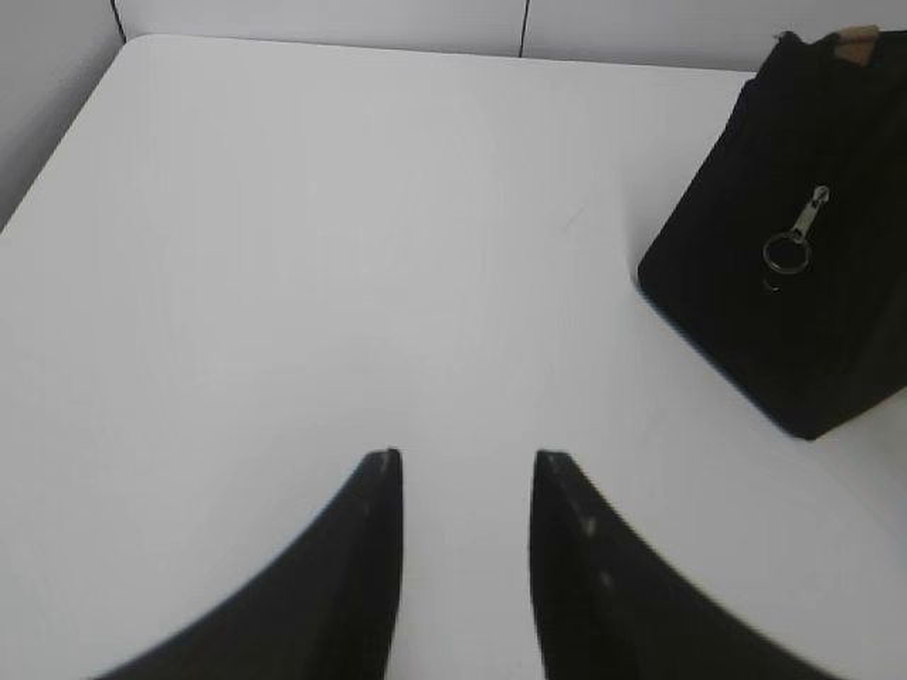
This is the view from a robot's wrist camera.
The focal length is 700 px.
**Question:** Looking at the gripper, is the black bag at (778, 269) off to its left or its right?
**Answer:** Looks like right.

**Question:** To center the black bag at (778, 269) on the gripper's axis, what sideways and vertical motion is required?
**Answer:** Go 7.1in right and 1.7in down.

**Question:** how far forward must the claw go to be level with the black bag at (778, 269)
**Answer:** Something like 11.1in.

